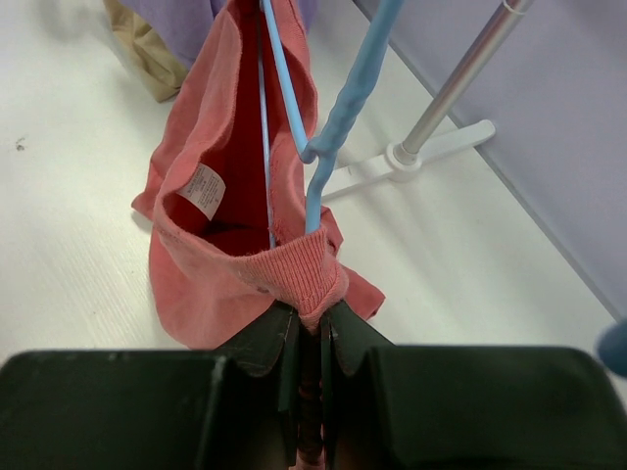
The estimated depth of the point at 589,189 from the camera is 545 mm.
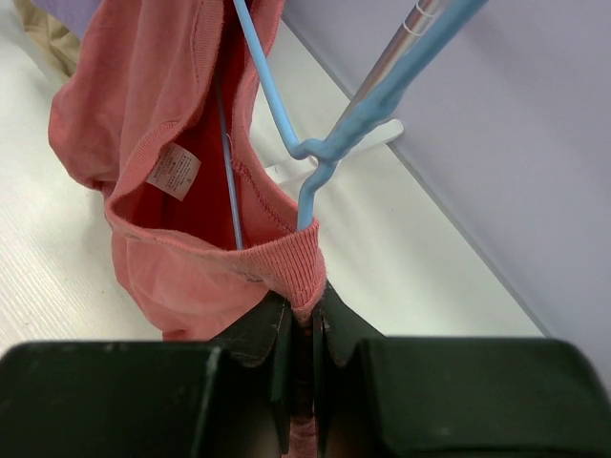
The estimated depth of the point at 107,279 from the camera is 420 mm.
